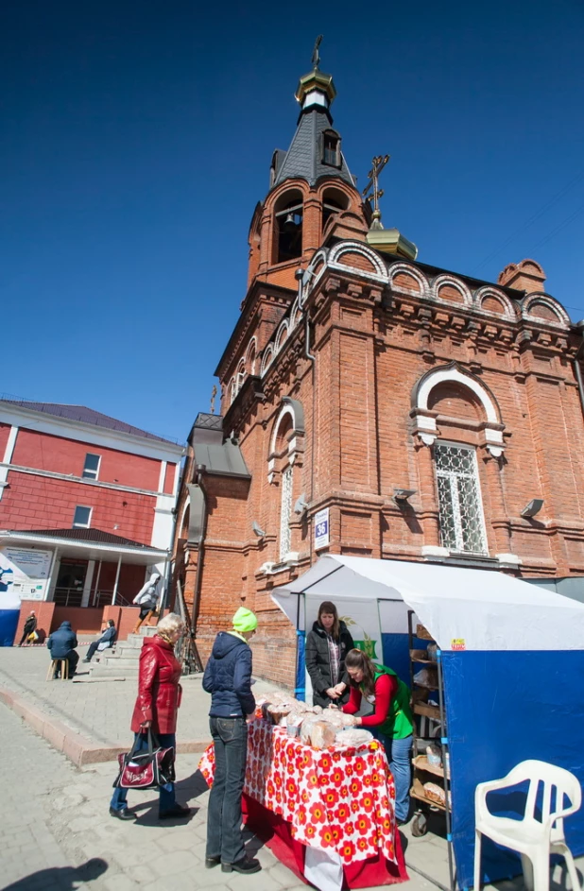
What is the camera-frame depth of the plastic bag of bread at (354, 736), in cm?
360.5
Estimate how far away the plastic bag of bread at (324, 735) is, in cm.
352.5
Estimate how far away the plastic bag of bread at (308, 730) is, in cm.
368.2
